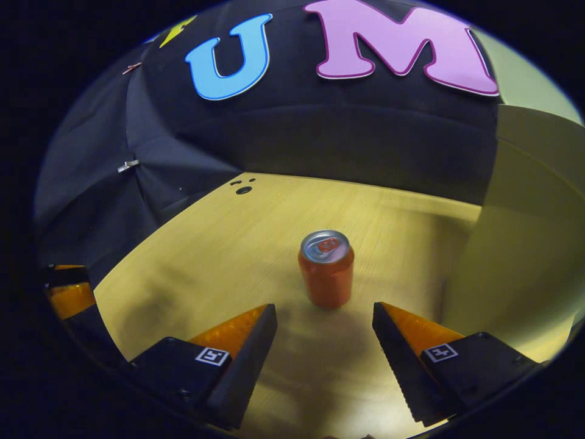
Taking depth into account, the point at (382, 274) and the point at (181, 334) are 14 inches apart.
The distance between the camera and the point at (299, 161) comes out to 22 inches.
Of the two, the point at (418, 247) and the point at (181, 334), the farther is the point at (418, 247).
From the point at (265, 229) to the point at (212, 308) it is 9 inches.
